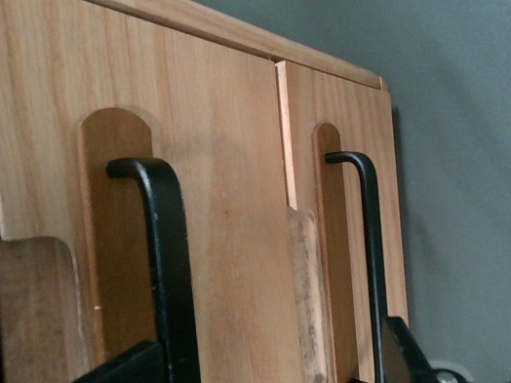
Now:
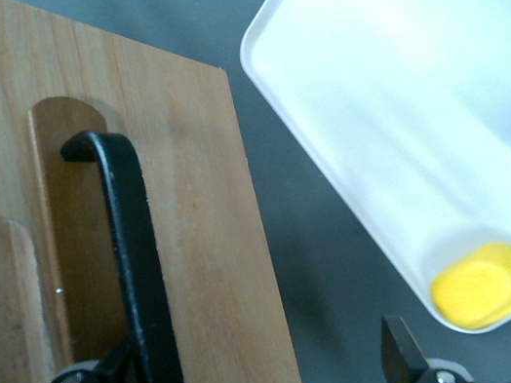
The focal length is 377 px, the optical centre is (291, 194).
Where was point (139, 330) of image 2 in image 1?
on the gripper
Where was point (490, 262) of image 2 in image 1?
out of view
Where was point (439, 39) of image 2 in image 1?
out of view
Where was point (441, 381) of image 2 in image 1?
on the gripper
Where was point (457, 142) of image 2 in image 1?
out of view
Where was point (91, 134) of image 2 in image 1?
moved
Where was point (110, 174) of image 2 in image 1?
moved
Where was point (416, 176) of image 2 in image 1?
out of view
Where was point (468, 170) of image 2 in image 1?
out of view
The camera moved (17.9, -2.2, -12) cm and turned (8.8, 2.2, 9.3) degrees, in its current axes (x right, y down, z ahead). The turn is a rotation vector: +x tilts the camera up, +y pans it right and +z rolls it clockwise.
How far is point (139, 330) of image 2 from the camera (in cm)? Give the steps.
In image 1: it moves with the camera, so can't triangulate
Depth by eye ~ 11.6 cm
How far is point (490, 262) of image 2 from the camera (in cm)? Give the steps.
In image 1: out of view, so can't triangulate
Depth by eye ~ 27.6 cm
